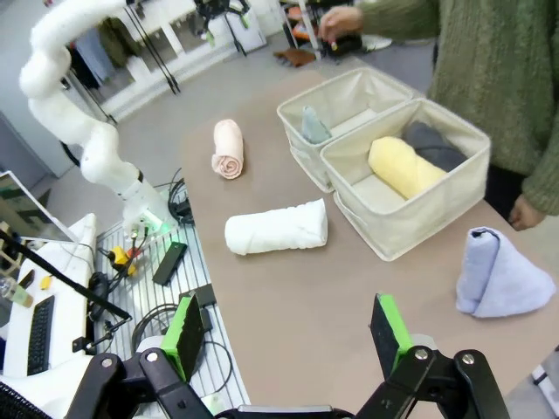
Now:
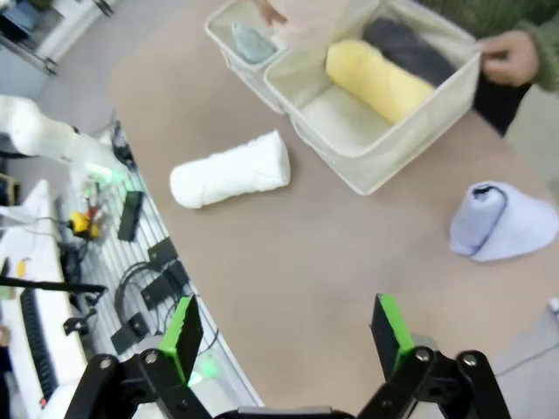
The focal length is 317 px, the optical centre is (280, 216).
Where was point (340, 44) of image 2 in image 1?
[382, 139]
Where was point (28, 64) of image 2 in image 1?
[92, 113]
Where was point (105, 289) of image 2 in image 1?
[128, 317]
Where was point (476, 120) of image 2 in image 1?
[485, 208]
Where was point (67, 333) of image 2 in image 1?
[74, 350]
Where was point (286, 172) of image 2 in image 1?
[324, 235]
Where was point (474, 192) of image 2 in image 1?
[473, 234]
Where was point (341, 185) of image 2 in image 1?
[368, 252]
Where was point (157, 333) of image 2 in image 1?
hidden
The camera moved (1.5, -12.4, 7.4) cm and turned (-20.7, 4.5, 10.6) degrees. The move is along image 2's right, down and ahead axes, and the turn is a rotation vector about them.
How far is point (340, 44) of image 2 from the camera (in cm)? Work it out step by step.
In image 1: (382, 139)
Lens distortion: too large to triangulate
Depth: about 48.1 cm
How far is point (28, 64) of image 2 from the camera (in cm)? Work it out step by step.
In image 1: (92, 113)
Lens distortion: too large to triangulate
Depth: about 259.3 cm
